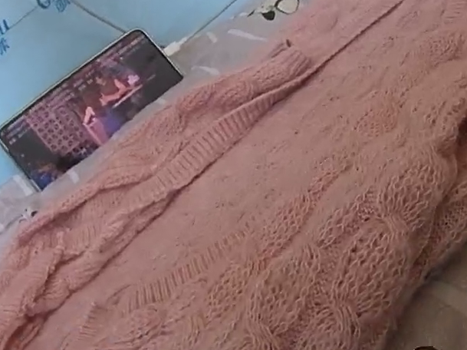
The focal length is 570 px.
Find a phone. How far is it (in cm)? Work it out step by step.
Location: (75, 117)
Edges: (15, 163), (162, 51)
Apparent size = √((162 - 15)² + (163 - 51)²) = 185 px
Actual size ≈ 15.7 cm
Distance from the camera = focal length × actual size / apparent size = 570 × 15.7 / 185 = 48.4 cm
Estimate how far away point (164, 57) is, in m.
0.483
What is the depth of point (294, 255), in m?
0.157
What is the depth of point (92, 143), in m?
0.459
